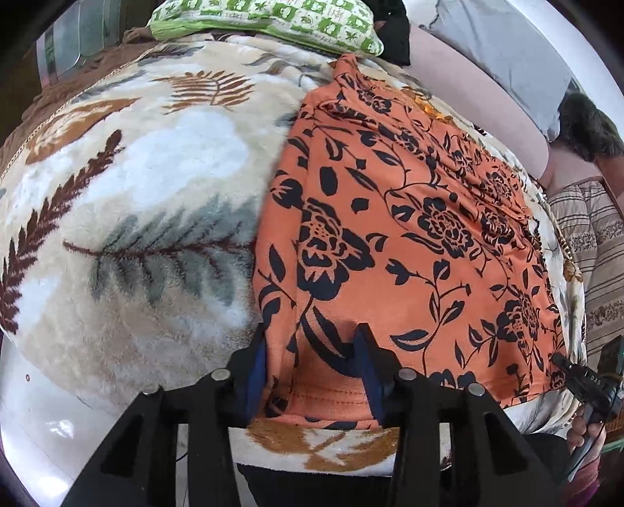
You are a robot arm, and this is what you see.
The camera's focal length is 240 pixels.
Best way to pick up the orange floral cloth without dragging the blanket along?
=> Pinch only the edge of the orange cloth lightly and lift it straight up before moving sideways.
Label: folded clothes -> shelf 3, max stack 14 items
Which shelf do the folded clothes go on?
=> Folded clothes go on shelf 3.
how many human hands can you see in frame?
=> One human hand is visible, at the right edge.
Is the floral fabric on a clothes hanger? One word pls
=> No
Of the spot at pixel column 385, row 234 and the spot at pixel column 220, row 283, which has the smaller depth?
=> Closer: the spot at pixel column 220, row 283
